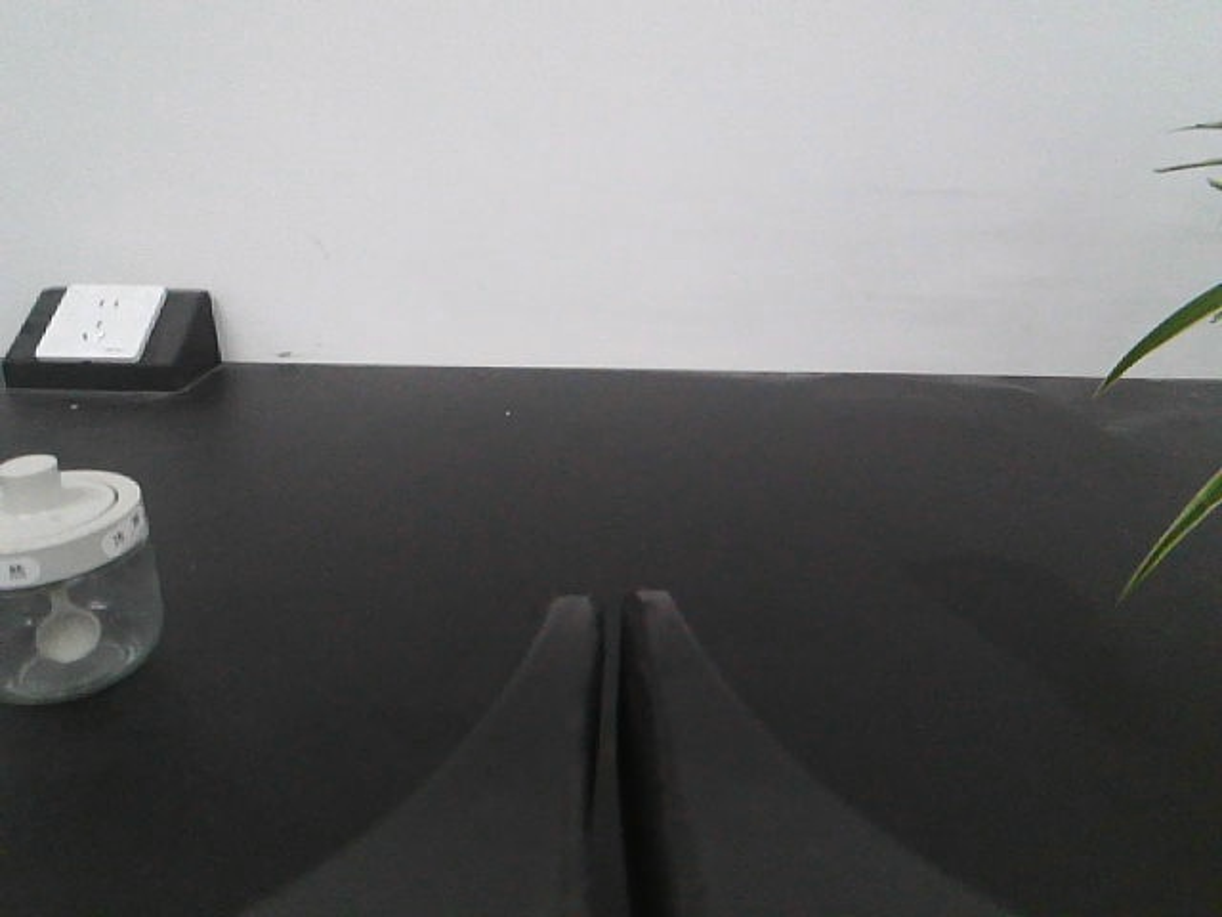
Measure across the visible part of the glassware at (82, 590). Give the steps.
Real size ≈ 9.9 cm
Opposite edges: (82, 470), (82, 696)
Size in pixels = 696 − 470 = 226 px
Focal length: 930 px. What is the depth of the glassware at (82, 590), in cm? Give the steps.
Depth = focal length × real size ÷ size in pixels = 930 × 9.9 ÷ 226 = 40.7 cm
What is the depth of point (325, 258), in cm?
84.1
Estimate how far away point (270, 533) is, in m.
0.556
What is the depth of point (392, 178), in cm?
81.5
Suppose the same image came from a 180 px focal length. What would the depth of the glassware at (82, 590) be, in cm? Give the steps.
Depth = focal length × real size ÷ size in pixels = 180 × 9.9 ÷ 226 = 7.9 cm
